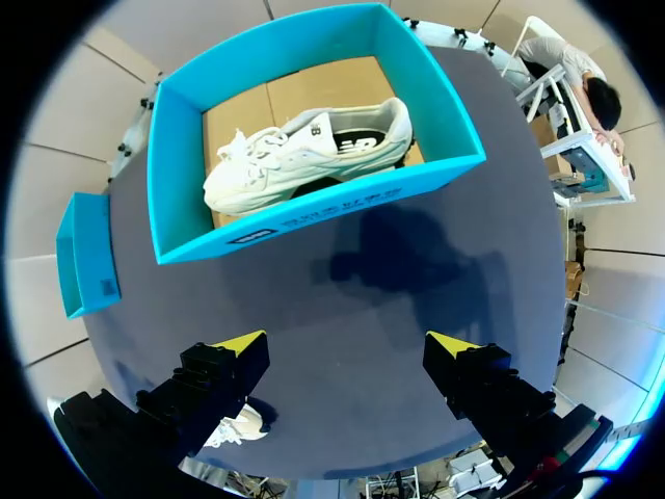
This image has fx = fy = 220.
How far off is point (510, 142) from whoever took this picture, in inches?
Looks like 11.7 inches.
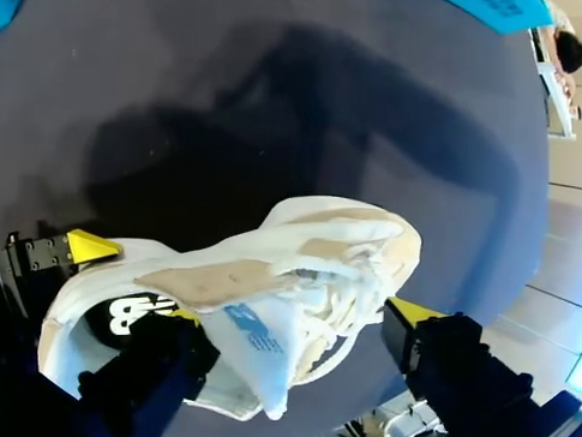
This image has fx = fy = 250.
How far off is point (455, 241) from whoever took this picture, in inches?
Looks like 11.5 inches.
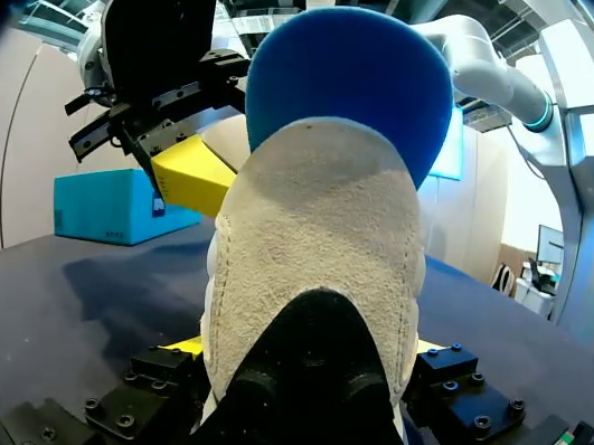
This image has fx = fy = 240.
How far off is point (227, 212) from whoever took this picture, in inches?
Looks like 2.6 inches.
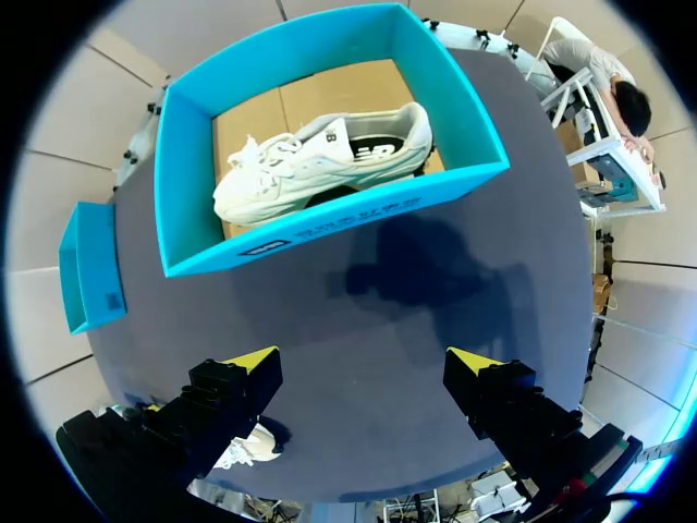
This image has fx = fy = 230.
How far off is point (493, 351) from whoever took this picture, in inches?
Looks like 12.7 inches.
